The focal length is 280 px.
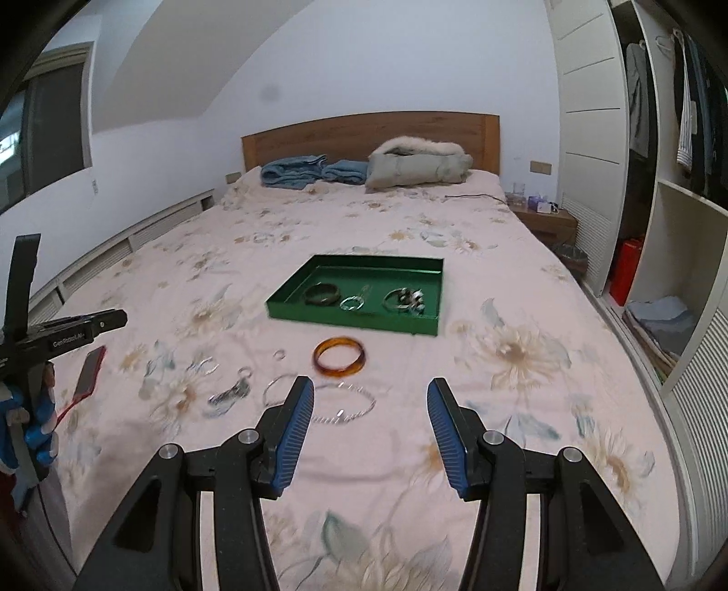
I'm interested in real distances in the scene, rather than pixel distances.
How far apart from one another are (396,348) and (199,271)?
25.60 inches

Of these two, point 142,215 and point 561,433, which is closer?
point 561,433

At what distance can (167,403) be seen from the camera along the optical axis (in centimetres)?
31.9

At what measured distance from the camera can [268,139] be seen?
1.738 m

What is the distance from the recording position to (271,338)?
0.442 m

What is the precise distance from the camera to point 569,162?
1.313 meters

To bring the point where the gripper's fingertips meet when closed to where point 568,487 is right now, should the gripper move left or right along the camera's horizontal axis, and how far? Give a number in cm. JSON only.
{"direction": "right", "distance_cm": 5.1}

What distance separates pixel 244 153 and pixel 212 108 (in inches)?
23.99

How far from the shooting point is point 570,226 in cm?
131.7

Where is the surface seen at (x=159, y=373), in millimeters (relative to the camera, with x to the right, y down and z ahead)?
(-357, 107, 368)

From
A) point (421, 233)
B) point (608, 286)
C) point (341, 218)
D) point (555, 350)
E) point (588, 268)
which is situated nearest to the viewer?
point (555, 350)

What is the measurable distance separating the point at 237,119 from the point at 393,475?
2.488 metres

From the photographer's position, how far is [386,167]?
130.0cm

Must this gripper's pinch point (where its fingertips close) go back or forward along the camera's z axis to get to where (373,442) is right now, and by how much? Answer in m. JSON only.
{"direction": "forward", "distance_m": 0.151}

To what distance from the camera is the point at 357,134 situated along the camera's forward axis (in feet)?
5.319

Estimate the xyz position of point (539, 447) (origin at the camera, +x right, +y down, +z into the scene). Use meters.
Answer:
(0.182, 0.148, 0.236)

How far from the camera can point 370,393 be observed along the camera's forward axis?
0.340 meters

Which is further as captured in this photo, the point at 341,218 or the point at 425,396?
the point at 341,218

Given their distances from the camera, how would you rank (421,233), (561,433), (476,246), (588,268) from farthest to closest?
1. (588,268)
2. (421,233)
3. (476,246)
4. (561,433)

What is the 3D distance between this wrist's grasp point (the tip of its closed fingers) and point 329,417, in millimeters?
210

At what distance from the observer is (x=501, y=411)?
288 mm

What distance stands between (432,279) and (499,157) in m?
1.498

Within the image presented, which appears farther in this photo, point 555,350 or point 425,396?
point 555,350

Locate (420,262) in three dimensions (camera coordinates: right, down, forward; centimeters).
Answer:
(10.7, -10.3, 59.4)

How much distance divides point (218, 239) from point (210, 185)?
1.610 meters

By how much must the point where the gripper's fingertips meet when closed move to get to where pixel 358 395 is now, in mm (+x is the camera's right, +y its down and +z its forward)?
(-16, 69, 209)

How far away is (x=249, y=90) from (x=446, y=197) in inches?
70.46
